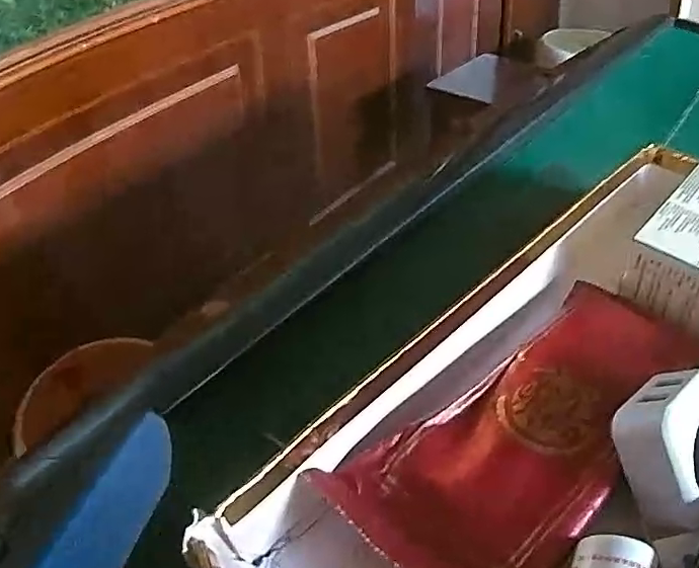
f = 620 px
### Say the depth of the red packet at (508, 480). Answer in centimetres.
20 cm.

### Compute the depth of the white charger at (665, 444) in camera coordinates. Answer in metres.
0.18 m.

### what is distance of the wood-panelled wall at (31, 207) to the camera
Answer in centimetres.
82 cm.

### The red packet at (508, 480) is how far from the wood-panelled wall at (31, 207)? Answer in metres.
0.82 m.

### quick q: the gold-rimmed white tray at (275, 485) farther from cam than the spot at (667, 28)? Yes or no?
No.

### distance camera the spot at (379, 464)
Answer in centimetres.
21 cm.

